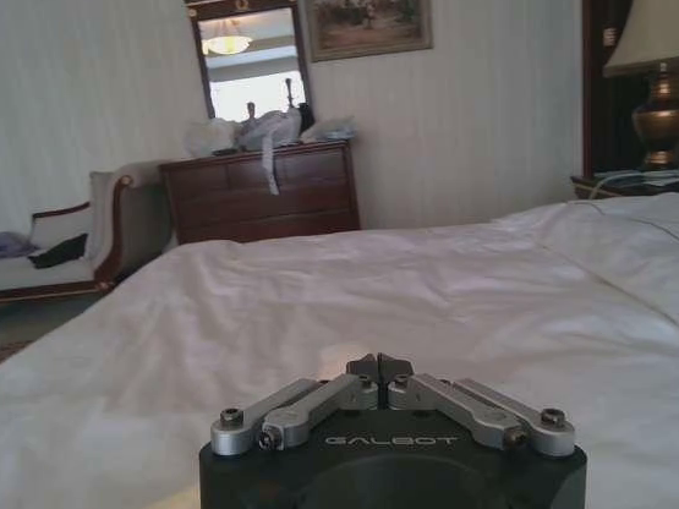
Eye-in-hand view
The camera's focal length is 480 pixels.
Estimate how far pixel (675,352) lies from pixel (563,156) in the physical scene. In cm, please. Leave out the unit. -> 308.3
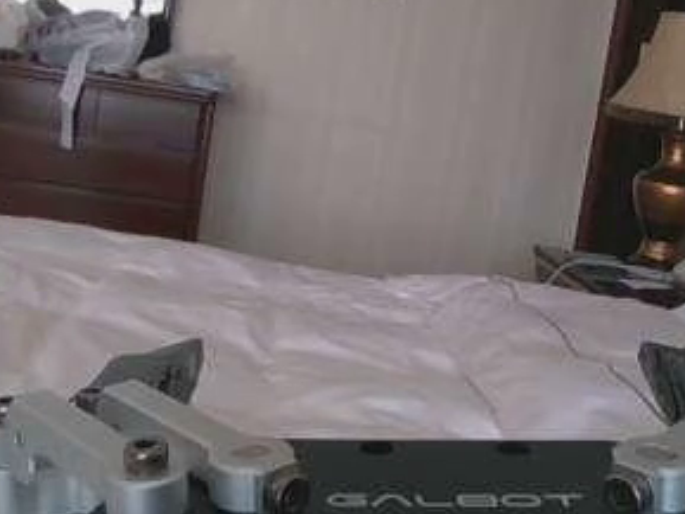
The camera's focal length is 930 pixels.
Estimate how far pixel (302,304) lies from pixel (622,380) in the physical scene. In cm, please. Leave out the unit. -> 59.8
